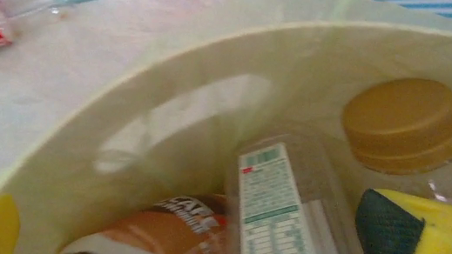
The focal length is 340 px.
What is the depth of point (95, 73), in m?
0.509
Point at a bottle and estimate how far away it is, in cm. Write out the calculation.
Pixel: (167, 245)
Endpoints: (73, 243), (224, 241)
Apparent span = √((224 - 73)² + (243 - 241)²) = 151 px
True span ≈ 6.7 cm
Distance from the camera = focal length · true span / apparent span = 340 · 6.7 / 151 = 15.1 cm
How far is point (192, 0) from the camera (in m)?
0.562
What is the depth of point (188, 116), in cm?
15.7
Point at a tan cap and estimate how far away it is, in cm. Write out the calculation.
Pixel: (404, 125)
Endpoints: (395, 81), (413, 171)
Apparent span = √((413 - 395)² + (171 - 81)²) = 92 px
True span ≈ 3.6 cm
Distance from the camera = focal length · true span / apparent span = 340 · 3.6 / 92 = 13.3 cm
